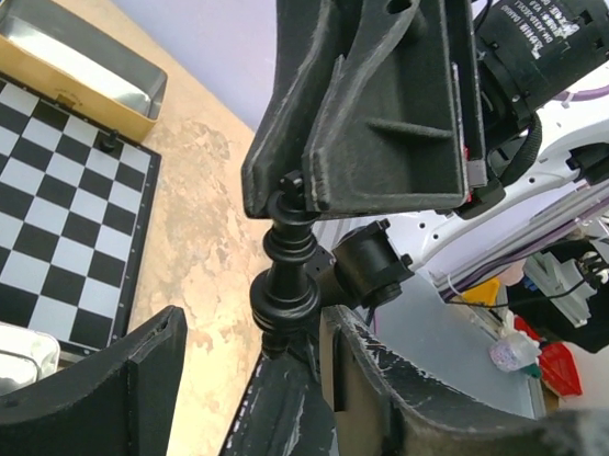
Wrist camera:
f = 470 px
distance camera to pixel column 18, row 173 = 41 centimeters
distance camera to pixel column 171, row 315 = 13 centimeters
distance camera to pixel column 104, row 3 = 69 centimeters
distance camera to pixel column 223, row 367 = 47 centimeters
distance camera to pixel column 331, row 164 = 10 centimeters
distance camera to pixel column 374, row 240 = 53 centimeters
